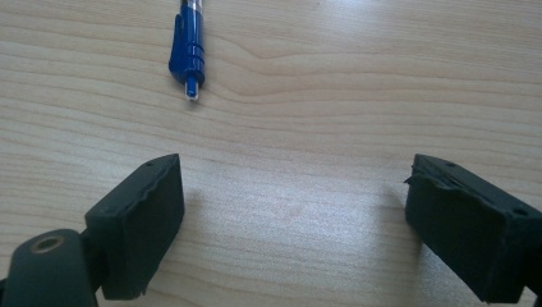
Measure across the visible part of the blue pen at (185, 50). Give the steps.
Physical size ~ 1.6 cm
Edge pixels: (171, 50), (203, 50)
Size in pixels = 203 - 171 = 32 px
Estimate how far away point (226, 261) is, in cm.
9.7
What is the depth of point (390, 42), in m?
0.144
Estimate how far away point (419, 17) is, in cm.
15.3
